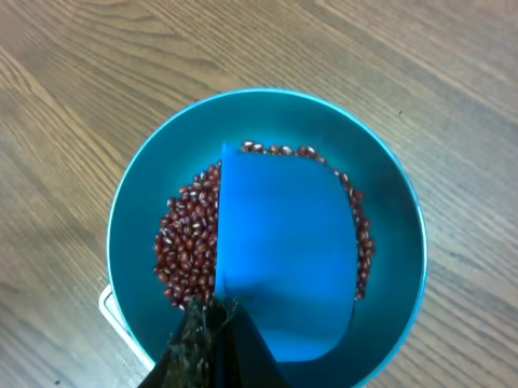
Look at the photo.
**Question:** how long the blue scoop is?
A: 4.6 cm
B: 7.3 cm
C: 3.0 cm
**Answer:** B: 7.3 cm

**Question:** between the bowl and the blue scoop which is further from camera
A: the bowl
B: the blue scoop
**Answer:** A: the bowl

